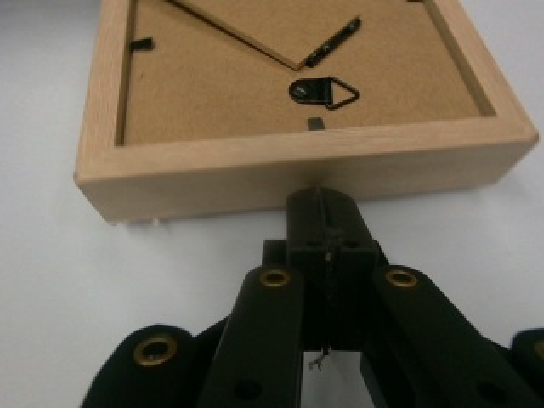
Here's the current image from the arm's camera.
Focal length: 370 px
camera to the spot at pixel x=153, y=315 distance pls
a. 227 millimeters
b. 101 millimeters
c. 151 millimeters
b

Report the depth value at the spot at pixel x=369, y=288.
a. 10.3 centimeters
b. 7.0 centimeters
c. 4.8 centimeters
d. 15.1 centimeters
b

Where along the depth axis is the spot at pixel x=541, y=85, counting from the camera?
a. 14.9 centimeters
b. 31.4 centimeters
a

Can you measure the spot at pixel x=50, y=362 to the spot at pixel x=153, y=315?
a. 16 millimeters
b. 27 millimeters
b

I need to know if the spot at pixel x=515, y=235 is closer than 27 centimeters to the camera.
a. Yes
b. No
a

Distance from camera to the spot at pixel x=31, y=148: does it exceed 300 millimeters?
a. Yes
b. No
b

